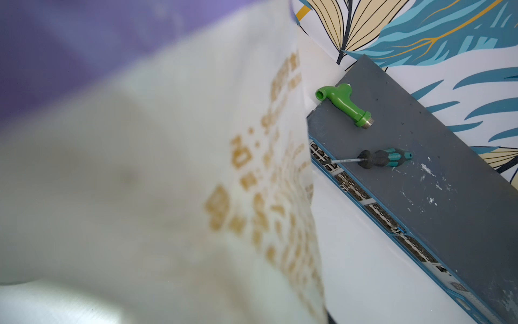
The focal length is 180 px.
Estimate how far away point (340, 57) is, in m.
0.475
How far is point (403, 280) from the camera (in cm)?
29.4
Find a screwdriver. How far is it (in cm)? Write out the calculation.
Position in the image: (392, 157)
Opposite edges: (320, 162), (412, 156)
Size in the image = sqrt((412 - 320)**2 + (162 - 156)**2) = 92 px
Real size ~ 14.9 cm
Distance from the camera = focal length * real size / size in the image = 180 * 14.9 / 92 = 29.2 cm
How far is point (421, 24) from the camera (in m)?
0.352
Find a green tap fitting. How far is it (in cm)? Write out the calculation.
Position in the image: (338, 93)
Opposite edges: (325, 86), (371, 118)
Size in the image = sqrt((371 - 325)**2 + (118 - 86)**2) = 56 px
Real size ~ 9.2 cm
Distance from the camera = focal length * real size / size in the image = 180 * 9.2 / 56 = 29.6 cm
